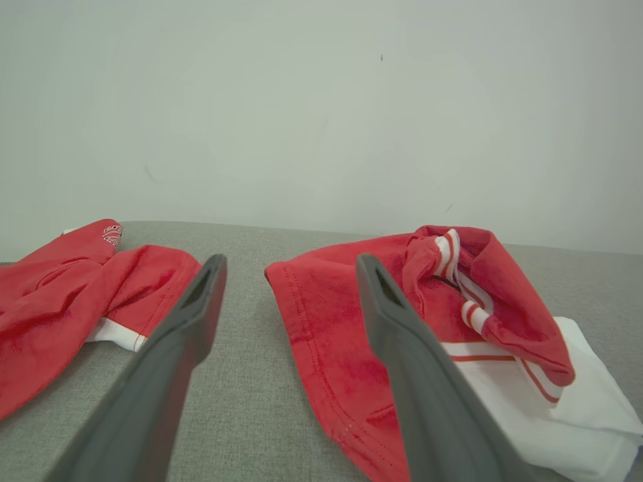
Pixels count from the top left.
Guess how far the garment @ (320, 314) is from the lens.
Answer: About 234mm.
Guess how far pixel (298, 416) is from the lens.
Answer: About 205mm.
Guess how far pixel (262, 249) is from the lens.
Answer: About 385mm.
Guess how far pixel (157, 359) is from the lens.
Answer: About 67mm.
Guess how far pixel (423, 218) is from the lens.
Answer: About 650mm.
